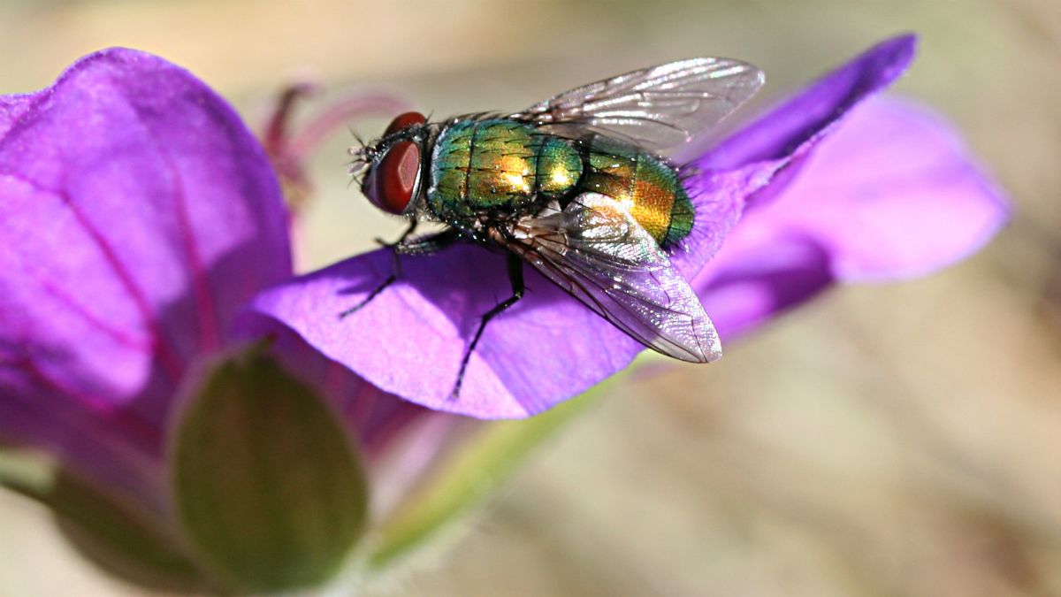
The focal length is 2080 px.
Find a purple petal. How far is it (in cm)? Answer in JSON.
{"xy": [545, 313], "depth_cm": 5.5}
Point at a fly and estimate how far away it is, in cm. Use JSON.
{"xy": [568, 195], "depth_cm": 5.7}
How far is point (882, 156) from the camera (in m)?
0.07
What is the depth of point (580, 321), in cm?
5.5
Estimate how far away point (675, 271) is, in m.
0.06
